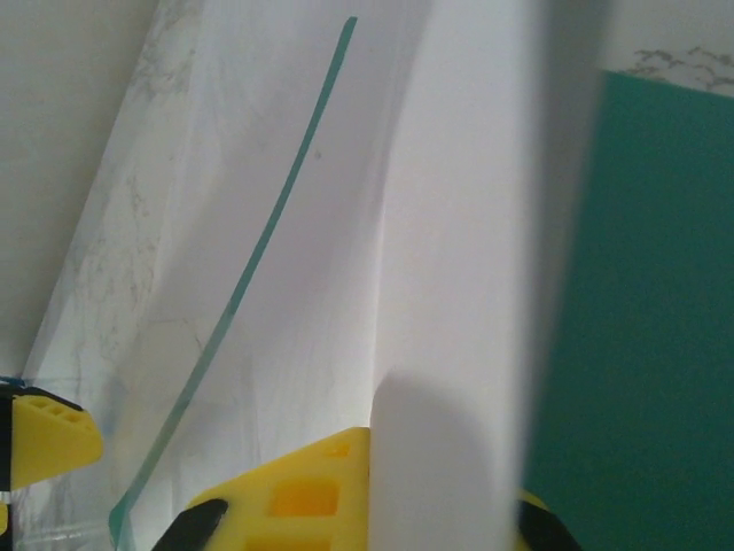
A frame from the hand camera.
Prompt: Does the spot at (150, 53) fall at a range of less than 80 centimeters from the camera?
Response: yes

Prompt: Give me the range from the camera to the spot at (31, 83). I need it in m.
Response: That's 0.503 meters.

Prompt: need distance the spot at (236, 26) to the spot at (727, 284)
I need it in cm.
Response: About 33.2 centimeters.

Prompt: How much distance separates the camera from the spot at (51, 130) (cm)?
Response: Depth: 53.0 centimeters.

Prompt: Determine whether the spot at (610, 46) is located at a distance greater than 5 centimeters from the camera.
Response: yes

